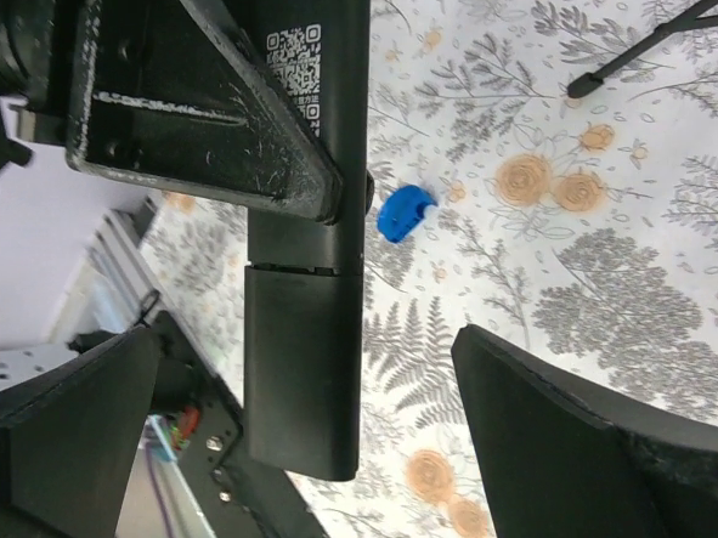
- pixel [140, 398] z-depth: 130 millimetres
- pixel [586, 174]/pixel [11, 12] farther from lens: Pixel [586, 174]
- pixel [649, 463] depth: 68 millimetres
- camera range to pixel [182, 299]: 615 millimetres
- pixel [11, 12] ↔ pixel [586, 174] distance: 348 millimetres
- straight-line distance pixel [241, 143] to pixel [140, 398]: 74 millimetres
